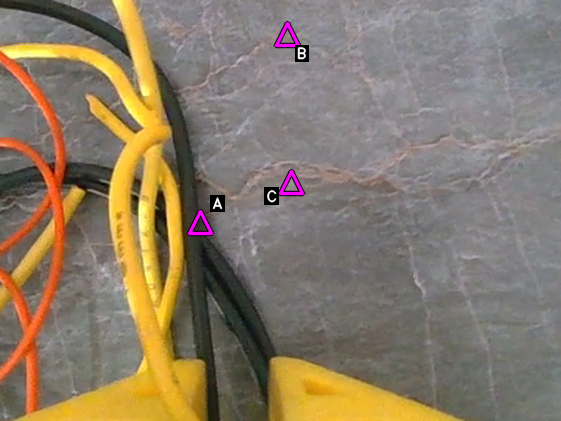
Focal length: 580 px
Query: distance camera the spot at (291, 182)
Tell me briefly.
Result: Close to 11.3 centimetres.
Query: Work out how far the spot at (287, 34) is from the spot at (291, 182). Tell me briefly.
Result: Looks like 3.0 centimetres.
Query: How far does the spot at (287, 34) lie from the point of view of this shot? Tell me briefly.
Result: Estimated at 11.4 centimetres.
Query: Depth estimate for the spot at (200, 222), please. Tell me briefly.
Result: 11.5 centimetres.
